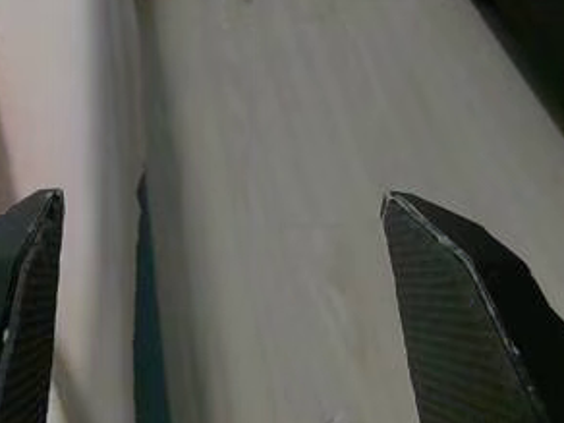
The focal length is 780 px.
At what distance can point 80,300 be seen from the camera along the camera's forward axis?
0.291m

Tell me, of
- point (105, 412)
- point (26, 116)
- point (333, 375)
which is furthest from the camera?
point (333, 375)

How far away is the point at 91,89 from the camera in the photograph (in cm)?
37.4

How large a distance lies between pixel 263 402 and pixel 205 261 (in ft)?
0.512

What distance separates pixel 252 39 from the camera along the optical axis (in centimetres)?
101.9

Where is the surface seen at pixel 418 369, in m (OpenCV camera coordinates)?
(0.017, 0.020, 0.107)

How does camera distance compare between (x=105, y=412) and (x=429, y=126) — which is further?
(x=429, y=126)

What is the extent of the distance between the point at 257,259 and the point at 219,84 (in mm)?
255

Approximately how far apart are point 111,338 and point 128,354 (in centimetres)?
2.4

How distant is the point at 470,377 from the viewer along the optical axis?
90 mm

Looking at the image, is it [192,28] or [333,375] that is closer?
[333,375]

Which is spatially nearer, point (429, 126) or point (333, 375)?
point (333, 375)

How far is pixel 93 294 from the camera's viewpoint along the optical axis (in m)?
0.300

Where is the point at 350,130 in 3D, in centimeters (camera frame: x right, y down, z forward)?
(7.8, -9.6, 93.8)

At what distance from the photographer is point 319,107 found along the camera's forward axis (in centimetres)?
95.6

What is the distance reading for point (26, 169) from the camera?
0.325 m

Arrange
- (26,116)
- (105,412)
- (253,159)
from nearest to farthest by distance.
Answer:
(105,412) < (26,116) < (253,159)

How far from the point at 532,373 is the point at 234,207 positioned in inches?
30.52

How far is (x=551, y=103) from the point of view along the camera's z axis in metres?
0.997

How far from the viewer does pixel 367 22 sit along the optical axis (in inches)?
42.13

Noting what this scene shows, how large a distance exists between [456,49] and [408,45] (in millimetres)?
63

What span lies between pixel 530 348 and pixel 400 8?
1.067 meters

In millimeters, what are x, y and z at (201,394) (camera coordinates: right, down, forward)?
(-74, 162, 720)
